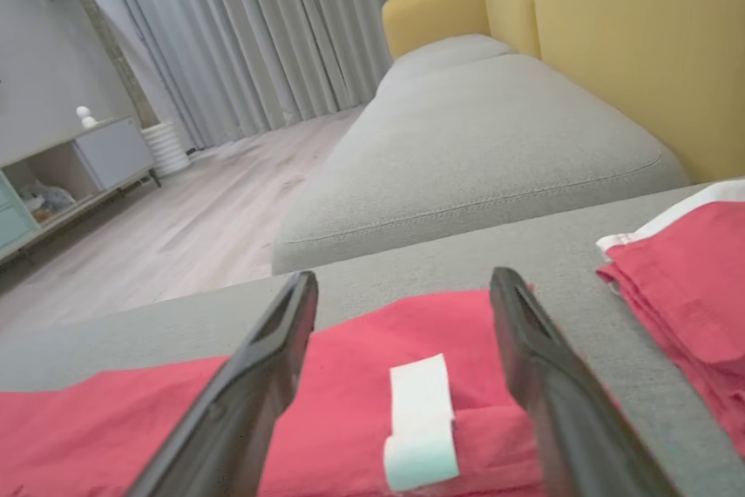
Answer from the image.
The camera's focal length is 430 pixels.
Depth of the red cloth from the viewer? about 8.1 inches
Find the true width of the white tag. about 1.0 inches
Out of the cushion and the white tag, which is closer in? the white tag
